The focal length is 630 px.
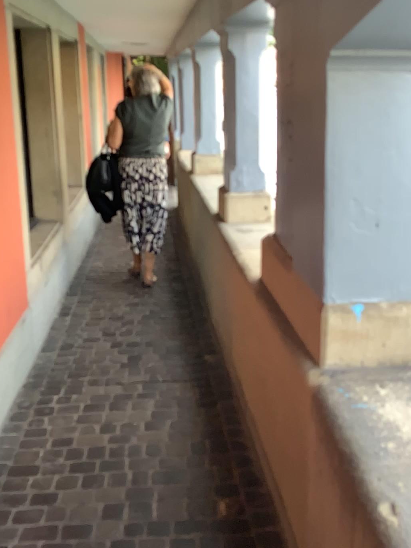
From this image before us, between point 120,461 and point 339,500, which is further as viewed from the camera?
point 120,461

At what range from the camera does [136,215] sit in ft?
15.3

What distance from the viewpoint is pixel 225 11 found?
10.7ft

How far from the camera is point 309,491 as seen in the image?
1.76 meters

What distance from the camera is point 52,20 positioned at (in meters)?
4.23

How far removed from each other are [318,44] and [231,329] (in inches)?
65.3

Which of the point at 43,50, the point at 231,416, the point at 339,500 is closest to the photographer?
the point at 339,500

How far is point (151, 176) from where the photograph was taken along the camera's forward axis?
4.61 m

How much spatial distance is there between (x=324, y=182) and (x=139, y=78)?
9.98ft

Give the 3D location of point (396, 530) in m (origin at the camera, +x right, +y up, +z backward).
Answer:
(0.35, -0.46, -1.19)

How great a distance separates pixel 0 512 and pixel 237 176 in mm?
2256

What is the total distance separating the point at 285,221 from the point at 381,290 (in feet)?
1.22

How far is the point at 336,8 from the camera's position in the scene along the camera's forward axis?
56.9 inches

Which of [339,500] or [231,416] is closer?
[339,500]

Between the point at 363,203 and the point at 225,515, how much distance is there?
123 cm

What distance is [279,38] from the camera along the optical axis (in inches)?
73.4

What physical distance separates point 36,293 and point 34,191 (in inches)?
42.4

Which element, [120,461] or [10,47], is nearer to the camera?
[120,461]

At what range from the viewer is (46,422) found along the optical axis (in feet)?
9.33

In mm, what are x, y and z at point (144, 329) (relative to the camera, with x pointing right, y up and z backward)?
(-374, -341, -3966)

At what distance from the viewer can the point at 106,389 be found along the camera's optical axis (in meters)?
3.16

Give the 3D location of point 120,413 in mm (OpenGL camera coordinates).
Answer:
(-383, -629, -2935)

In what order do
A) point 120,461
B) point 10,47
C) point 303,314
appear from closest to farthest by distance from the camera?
point 303,314 < point 120,461 < point 10,47
